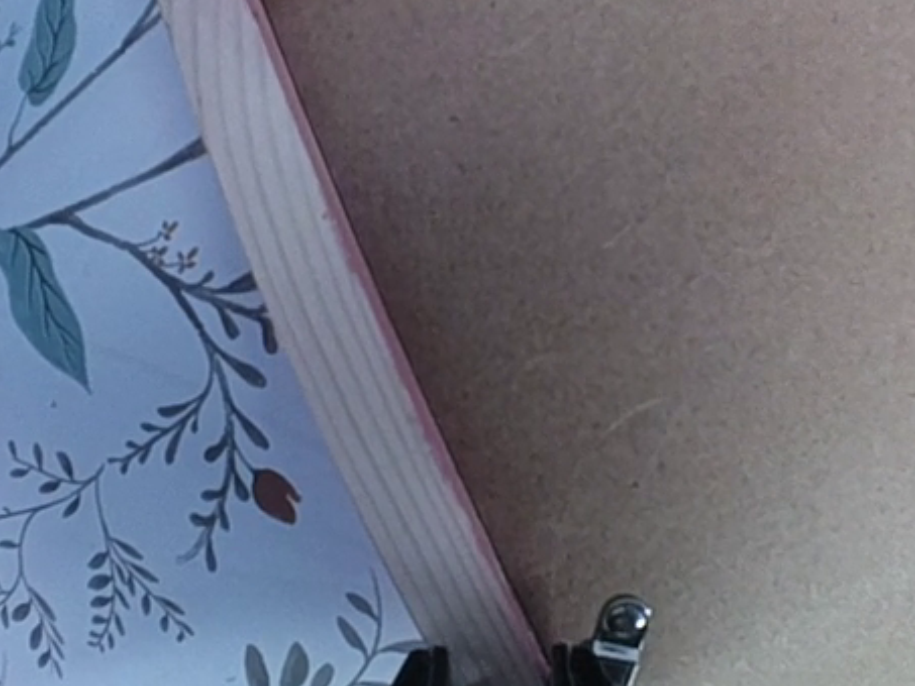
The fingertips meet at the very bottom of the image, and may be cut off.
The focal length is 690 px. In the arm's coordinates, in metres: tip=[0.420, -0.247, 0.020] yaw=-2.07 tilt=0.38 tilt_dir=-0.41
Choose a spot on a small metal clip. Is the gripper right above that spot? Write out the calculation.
Small metal clip: at (619, 638)
Spot straight below the gripper: (504, 629)
Error right in the picture ≈ 0.021 m
Error up in the picture ≈ -0.002 m
Picture right, in the arm's axes = (cos(yaw), sin(yaw)) = (cos(-2.07), sin(-2.07)) = (-0.479, -0.878)
Picture up, in the arm's axes = (-sin(yaw), cos(yaw)) = (0.878, -0.479)
Move = error right * picture right + error up * picture up = 0.021 * (-0.479, -0.878) + (-0.002) * (0.878, -0.479) = (-0.012, -0.017) m
Target = tip + move = (0.420, -0.247) + (-0.012, -0.017) = (0.408, -0.264) m
Length of the move = sqrt((-0.012)^2 + (-0.017)^2) = 0.021 m
Lined up (within 0.02 m)? 0.021 >= 0.02, so no
